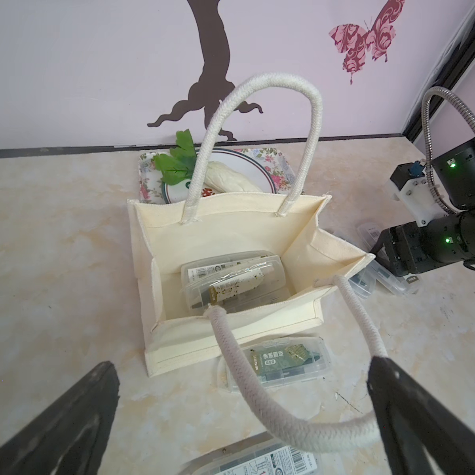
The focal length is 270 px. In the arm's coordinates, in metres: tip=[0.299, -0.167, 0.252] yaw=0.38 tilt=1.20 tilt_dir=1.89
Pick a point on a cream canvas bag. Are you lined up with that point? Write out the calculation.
Cream canvas bag: at (228, 230)
Spot straight below the gripper: (202, 445)
Offset right in the picture ≈ 0.008 m
Offset up in the picture ≈ 0.193 m
Picture right, in the arm's axes = (cos(yaw), sin(yaw)) = (cos(0.38), sin(0.38)) = (0.929, 0.371)
Picture up, in the arm's axes = (-sin(yaw), cos(yaw)) = (-0.371, 0.929)
Move = offset right * picture right + offset up * picture up = 0.008 * (0.929, 0.371) + 0.193 * (-0.371, 0.929) = (-0.064, 0.182) m
Target = tip + move = (0.299, -0.167) + (-0.064, 0.182) = (0.235, 0.015) m
Distance to move = sqrt((-0.064)^2 + 0.182^2) = 0.193 m
Lined up (within 0.02 m)? 0.193 >= 0.02, so no
